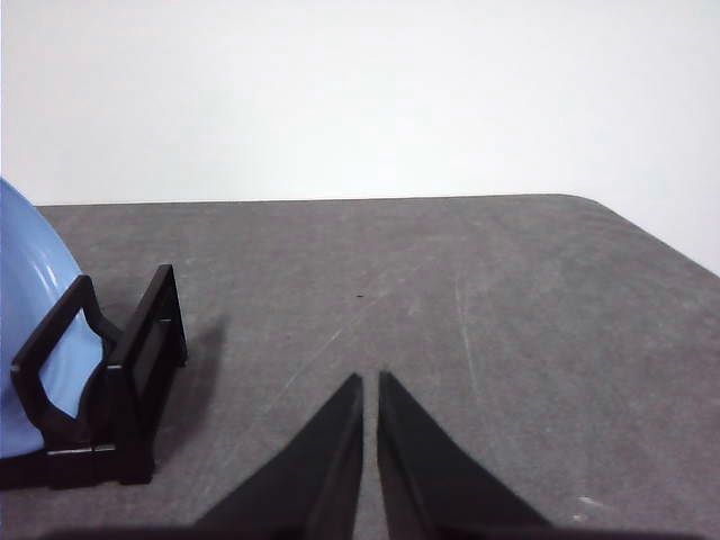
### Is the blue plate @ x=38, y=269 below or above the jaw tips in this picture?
above

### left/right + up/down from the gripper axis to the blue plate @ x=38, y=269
237 millimeters to the left, 60 millimeters down

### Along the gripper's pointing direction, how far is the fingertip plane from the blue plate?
236 millimeters

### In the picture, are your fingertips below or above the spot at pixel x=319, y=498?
above

